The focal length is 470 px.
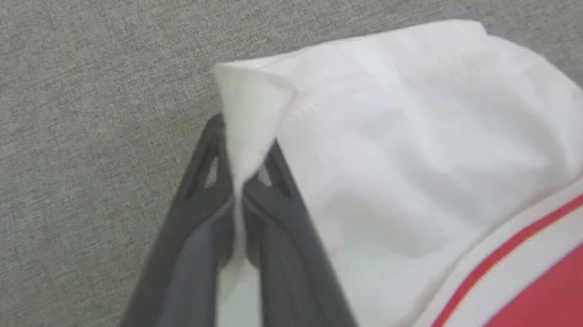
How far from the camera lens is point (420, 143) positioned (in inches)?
5.81

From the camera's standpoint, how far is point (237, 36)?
166 mm

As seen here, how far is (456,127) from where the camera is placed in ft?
0.495

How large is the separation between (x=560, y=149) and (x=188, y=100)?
0.388 feet

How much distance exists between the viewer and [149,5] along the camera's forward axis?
0.167m

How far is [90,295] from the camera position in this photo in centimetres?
15.4

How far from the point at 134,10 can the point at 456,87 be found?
0.382ft

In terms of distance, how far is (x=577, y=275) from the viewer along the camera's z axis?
0.164m

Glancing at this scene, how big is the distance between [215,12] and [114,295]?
10.6 cm

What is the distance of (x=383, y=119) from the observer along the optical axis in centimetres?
14.3

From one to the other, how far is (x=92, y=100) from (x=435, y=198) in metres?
0.121

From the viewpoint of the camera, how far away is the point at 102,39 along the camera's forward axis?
0.164 m

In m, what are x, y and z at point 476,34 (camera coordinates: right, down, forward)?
(0.060, -0.043, 0.158)

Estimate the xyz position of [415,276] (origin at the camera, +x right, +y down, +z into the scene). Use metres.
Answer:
(0.037, 0.034, 0.157)

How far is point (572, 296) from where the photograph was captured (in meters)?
0.163

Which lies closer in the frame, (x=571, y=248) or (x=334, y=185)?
(x=334, y=185)

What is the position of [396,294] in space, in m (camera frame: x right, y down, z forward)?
(0.031, 0.039, 0.154)

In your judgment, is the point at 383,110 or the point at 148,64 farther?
the point at 148,64

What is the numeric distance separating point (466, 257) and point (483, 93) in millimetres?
51

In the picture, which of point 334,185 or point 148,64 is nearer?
point 334,185

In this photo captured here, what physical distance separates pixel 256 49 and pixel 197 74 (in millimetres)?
24
